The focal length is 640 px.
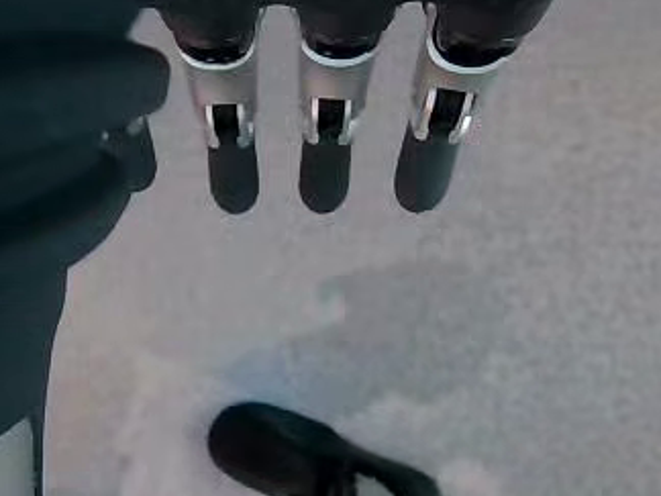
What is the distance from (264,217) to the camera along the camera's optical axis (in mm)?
564

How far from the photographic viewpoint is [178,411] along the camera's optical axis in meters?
0.545

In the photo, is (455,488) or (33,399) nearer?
(33,399)

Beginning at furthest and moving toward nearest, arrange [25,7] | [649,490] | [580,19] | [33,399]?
[580,19] > [649,490] > [33,399] > [25,7]

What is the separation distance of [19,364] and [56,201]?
0.155 feet

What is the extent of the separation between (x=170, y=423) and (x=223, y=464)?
0.211 ft

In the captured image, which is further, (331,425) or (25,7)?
(331,425)

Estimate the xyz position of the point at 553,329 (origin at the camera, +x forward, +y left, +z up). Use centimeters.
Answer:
(52.4, -17.2, -6.5)

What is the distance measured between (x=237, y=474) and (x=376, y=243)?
224mm

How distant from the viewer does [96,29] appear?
0.283ft

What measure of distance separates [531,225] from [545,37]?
0.480ft

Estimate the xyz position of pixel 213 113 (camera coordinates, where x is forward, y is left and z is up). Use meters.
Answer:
(0.217, 0.039, 0.044)

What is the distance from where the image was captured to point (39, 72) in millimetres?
85

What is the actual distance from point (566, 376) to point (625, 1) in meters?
0.289

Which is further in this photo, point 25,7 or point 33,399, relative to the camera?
point 33,399

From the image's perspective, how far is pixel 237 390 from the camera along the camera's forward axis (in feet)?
1.780

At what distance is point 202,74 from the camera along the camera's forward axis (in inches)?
7.92

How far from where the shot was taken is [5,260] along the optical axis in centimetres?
10.4

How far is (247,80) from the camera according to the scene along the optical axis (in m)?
0.207

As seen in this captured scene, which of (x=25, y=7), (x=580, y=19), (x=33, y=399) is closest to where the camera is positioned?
(x=25, y=7)

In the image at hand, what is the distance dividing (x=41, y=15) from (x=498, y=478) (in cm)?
50.7

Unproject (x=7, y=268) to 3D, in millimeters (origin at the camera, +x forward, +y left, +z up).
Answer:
(104, 54, -3)

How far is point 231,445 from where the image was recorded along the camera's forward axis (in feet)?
1.690
